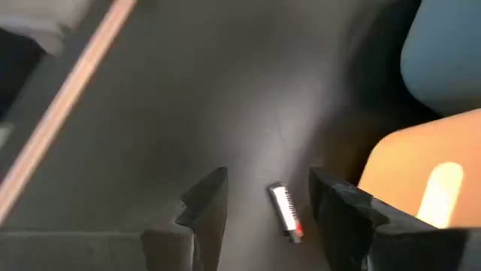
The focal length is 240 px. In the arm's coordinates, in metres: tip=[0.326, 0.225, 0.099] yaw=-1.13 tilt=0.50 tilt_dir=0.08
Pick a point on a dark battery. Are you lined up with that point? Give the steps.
Dark battery: at (279, 194)
Where the gripper would land: (231, 171)
Gap right in the picture: about 0.042 m
Gap up in the picture: about -0.020 m
Picture right, in the arm's axes = (cos(yaw), sin(yaw)) = (cos(-1.13), sin(-1.13)) = (0.427, -0.904)
Picture up, in the arm's axes = (-sin(yaw), cos(yaw)) = (0.904, 0.427)
Move = gap right * picture right + gap up * picture up = 0.042 * (0.427, -0.904) + (-0.020) * (0.904, 0.427) = (0.000, -0.047) m
Goal = tip + move = (0.326, 0.225) + (0.000, -0.047) = (0.326, 0.178) m
Length of the move = sqrt(0.000^2 + (-0.047)^2) = 0.047 m
Lined up (within 0.02 m)? 0.047 >= 0.02, so no
